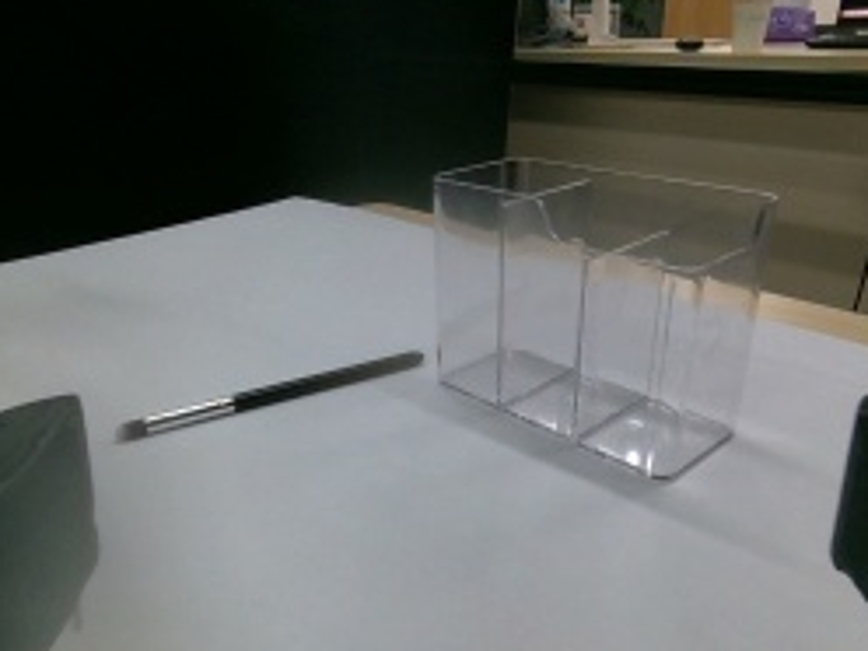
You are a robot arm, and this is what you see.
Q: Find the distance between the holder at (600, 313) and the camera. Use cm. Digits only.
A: 28.1
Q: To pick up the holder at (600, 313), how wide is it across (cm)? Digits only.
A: 12.9
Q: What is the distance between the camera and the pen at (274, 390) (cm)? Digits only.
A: 36.0
